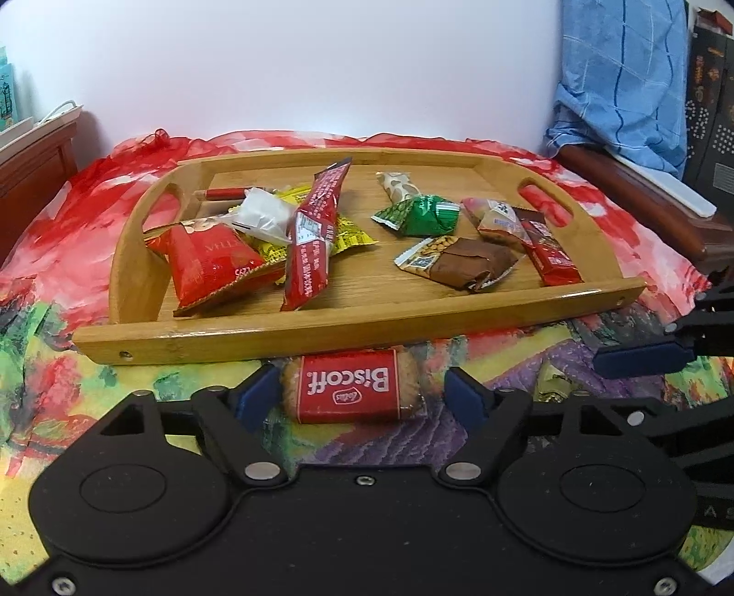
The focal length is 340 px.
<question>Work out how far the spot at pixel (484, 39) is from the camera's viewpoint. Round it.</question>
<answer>About 50 cm from the camera.</answer>
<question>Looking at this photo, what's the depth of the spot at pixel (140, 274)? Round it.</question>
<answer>Roughly 17 cm.</answer>
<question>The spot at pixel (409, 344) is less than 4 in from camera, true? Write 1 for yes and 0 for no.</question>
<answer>0</answer>
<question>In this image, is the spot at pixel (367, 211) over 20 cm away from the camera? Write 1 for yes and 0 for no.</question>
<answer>1</answer>
